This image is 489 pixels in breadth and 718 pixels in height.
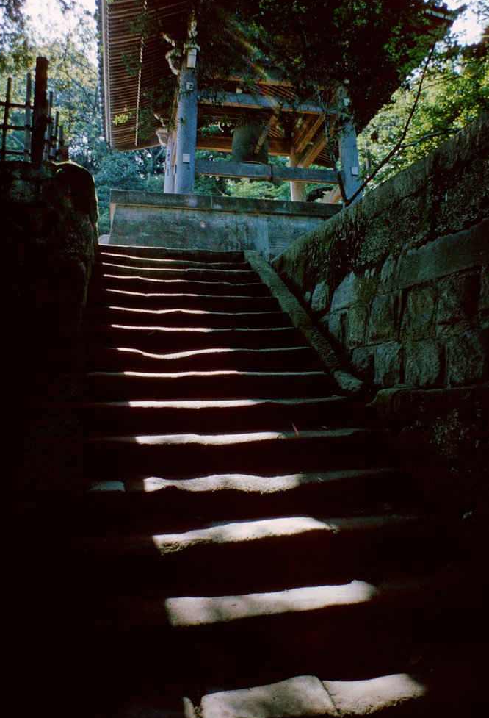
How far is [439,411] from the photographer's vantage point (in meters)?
2.46

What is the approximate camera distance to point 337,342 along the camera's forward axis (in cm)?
363

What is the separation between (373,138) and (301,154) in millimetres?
7348

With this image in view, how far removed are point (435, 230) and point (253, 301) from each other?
2.08 metres

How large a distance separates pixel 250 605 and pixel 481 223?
6.29ft

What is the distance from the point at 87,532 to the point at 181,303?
243 centimetres

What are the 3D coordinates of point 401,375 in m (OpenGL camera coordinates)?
(0.90, -0.08, -2.82)

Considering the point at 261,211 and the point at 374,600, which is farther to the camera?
the point at 261,211

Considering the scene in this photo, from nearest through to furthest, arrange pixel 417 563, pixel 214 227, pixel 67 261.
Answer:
pixel 417 563 < pixel 67 261 < pixel 214 227

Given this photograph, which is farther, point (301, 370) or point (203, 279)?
point (203, 279)

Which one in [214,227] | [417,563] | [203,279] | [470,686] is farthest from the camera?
[214,227]

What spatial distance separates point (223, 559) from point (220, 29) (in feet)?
18.5

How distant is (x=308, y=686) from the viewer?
5.54 feet

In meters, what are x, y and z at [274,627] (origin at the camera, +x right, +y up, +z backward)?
(0.11, -0.94, -1.87)

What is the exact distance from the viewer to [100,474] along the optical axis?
2485mm

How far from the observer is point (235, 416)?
2.98 m

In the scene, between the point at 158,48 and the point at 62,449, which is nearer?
the point at 62,449

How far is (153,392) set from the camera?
10.3 ft

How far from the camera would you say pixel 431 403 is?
99.1 inches

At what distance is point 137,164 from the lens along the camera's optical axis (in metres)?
26.4

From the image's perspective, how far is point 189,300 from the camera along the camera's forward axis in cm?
433

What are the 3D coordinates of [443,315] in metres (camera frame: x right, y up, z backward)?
(1.01, 0.23, -2.45)

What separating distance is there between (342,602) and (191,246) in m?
6.58
